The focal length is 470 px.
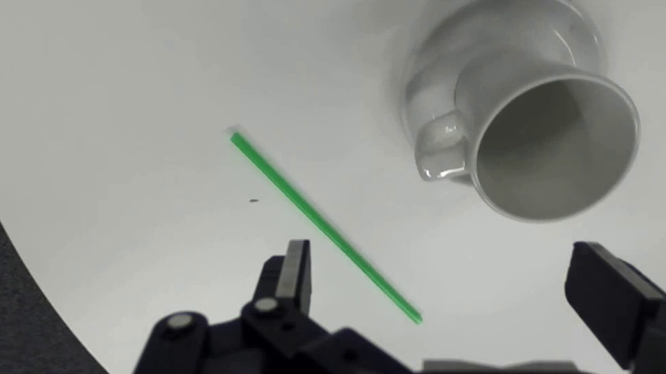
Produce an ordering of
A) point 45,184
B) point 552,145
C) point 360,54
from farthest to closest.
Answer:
point 45,184 → point 360,54 → point 552,145

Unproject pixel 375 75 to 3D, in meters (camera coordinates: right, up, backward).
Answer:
(0.031, 0.082, -0.346)

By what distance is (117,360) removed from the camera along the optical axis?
487 mm

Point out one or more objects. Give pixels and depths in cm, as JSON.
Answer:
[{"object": "nearby green stick", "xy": [327, 227], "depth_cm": 40.5}, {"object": "bench", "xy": [117, 56], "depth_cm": 34.3}, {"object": "cup", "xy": [545, 140], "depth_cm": 31.6}]

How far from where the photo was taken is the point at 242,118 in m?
0.36

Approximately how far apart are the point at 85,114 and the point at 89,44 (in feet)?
0.18

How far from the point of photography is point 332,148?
1.225 feet

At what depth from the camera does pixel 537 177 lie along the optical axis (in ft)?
0.98

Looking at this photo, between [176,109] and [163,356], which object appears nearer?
[163,356]

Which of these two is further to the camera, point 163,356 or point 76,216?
point 76,216

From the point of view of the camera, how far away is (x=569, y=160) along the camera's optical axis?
291 mm

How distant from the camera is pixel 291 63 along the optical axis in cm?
34.3

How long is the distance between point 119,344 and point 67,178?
0.615 feet

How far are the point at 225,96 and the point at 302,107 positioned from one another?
5.8 centimetres

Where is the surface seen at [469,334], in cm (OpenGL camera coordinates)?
(13.6, -14.7, -46.2)

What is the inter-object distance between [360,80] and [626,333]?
260 mm

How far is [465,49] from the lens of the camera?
332 millimetres

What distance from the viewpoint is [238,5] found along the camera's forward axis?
326mm
